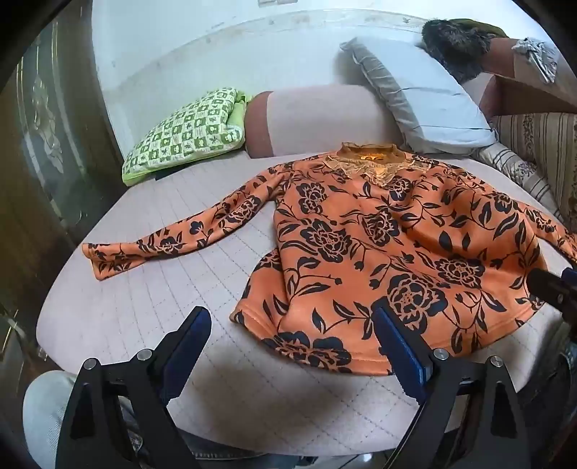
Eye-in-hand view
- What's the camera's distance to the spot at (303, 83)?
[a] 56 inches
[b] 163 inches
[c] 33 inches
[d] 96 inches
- [c]
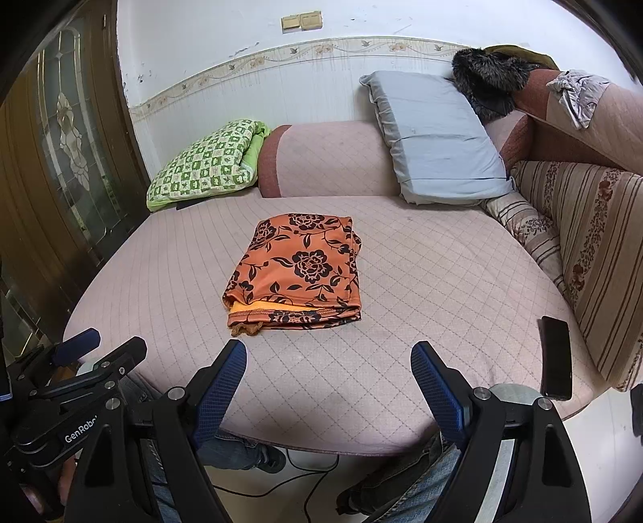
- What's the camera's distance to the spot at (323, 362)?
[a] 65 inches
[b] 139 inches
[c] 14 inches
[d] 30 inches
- [c]
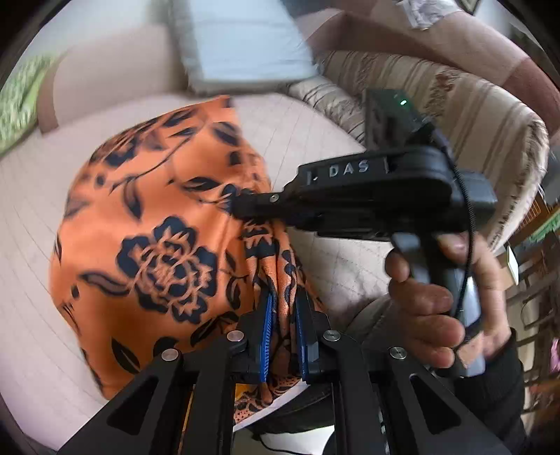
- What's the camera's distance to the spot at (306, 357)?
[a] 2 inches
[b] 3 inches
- [b]
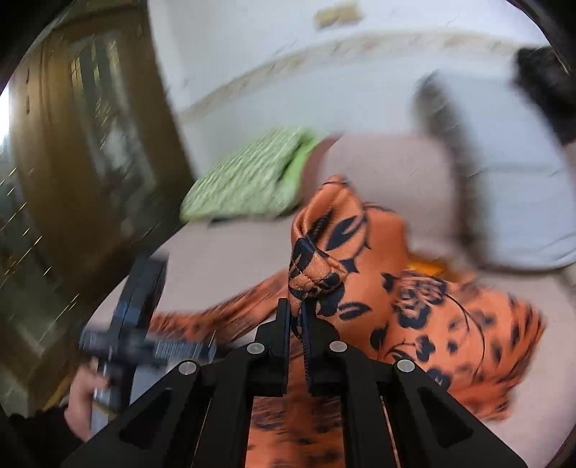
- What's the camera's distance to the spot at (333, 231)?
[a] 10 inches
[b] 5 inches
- [b]
